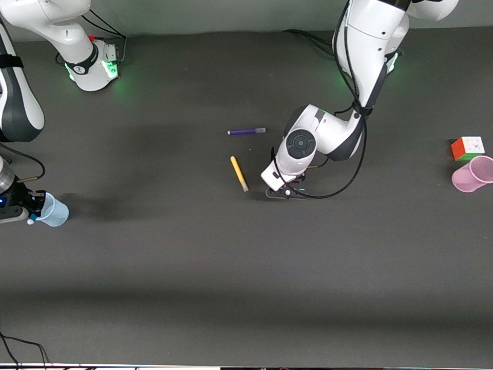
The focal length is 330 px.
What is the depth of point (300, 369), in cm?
92.0
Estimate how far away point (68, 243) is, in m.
1.064
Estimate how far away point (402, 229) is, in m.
1.036
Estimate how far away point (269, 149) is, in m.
1.154
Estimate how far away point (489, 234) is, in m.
1.018
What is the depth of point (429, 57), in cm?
125.8
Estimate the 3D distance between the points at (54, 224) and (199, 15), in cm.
91.6
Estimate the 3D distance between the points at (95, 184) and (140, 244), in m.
0.269
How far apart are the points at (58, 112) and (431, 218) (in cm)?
132.5
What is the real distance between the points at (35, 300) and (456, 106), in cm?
152.6
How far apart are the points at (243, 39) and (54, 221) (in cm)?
95.9
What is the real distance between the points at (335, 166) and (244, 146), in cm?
31.3
